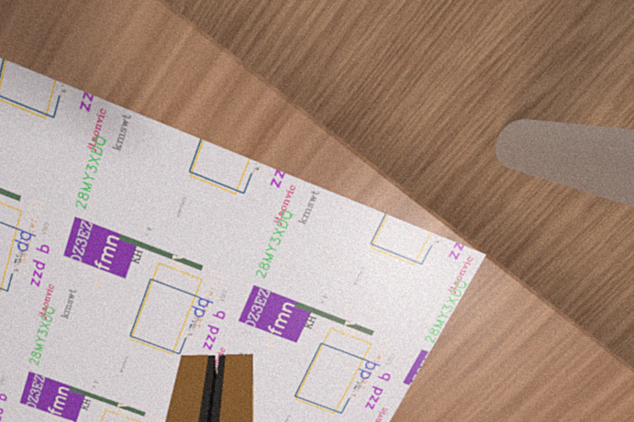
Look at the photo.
Where's the sheet of paper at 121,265 relative to the claw, left or right?
Answer:
Left.
how far away is the sheet of paper from the camera in this shot
No need to be exact. Say it as you would aloud.
Answer:
Twenty-three centimetres.
TCP to the point at 339,383, side/vertical/depth components? No need to be exact. Say it as you would aloud.
Answer:
Five centimetres right, then nine centimetres down, then eleven centimetres forward.
Does the point at 388,234 sit on the left-hand side of the gripper in this picture? True or false?
Answer:
False.
What advance is still needed to bring the fingertips level with the point at 388,234? No need to be exact. Say it as you would aloud.
Answer:
Eleven centimetres.
